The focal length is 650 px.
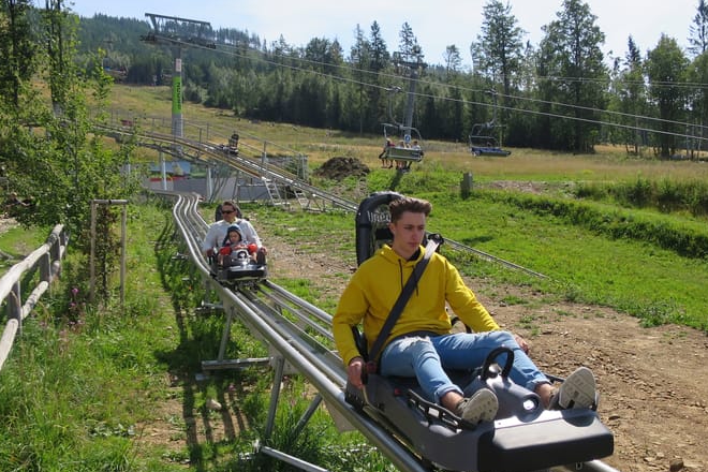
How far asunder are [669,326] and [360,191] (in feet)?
75.8

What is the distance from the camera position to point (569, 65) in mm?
72620

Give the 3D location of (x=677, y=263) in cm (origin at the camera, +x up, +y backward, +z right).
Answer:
(-78, -1825, 918)

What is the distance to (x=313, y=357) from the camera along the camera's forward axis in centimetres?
493

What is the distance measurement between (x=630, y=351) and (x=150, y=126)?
68.3 meters

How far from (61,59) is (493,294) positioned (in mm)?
9381

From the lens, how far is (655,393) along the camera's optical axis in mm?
7610

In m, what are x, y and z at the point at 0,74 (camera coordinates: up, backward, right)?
(10.85, -44.18, -23.81)

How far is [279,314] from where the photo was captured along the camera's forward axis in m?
7.04

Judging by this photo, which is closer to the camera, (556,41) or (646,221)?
(646,221)

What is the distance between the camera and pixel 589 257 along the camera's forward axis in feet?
58.3

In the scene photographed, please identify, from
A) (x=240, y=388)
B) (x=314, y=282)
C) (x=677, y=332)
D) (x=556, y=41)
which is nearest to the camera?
(x=240, y=388)

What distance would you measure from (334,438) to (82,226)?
291 inches

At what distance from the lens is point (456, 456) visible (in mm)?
2692

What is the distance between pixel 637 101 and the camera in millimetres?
76371

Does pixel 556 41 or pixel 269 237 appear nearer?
pixel 269 237

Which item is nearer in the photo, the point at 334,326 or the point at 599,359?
the point at 334,326

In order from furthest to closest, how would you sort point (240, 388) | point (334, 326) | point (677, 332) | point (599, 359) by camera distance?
1. point (677, 332)
2. point (599, 359)
3. point (240, 388)
4. point (334, 326)

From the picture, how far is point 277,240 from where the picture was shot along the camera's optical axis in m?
20.3

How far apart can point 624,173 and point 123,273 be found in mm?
28714

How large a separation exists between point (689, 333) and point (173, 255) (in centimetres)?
1064

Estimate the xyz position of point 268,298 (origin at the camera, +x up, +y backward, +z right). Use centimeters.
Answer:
(-80, -823, -109)

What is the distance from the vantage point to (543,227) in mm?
22688
